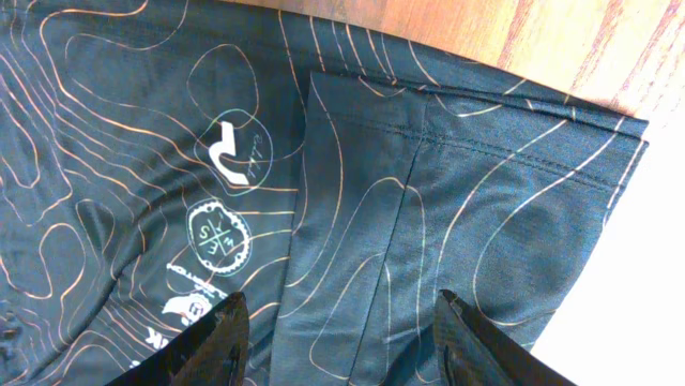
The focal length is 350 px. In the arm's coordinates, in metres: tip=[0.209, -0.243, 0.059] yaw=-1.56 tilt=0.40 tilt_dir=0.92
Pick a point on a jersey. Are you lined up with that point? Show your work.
Jersey: pixel (429, 204)
Where the gripper would land: (388, 240)
Error right in the picture ≈ 0.018 m
Error up in the picture ≈ 0.019 m
Picture right, in the arm's axes = (cos(yaw), sin(yaw)) = (cos(-1.56), sin(-1.56)) = (0.011, -1.000)
Picture up, in the arm's axes = (-sin(yaw), cos(yaw)) = (1.000, 0.011)
Move = error right * picture right + error up * picture up = 0.018 * (0.011, -1.000) + 0.019 * (1.000, 0.011) = (0.019, -0.018) m
Target = tip + move = (0.209, -0.243) + (0.019, -0.018) = (0.228, -0.261) m
Length of the move = sqrt(0.019^2 + (-0.018)^2) = 0.026 m
Lined up (within 0.02 m)? 0.026 >= 0.02, so no
